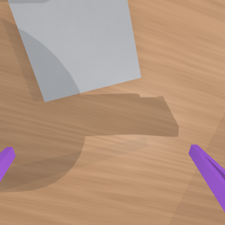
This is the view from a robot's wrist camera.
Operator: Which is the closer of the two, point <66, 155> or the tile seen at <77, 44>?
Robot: the tile seen at <77, 44>
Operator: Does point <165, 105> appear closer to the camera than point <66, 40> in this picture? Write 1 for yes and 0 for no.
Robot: 0
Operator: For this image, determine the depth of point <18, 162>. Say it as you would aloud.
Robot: one hundred seven millimetres
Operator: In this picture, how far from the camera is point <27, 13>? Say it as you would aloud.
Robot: eighty millimetres
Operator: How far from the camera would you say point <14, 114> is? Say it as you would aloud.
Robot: ninety-eight millimetres
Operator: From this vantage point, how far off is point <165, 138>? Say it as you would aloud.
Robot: one hundred thirteen millimetres
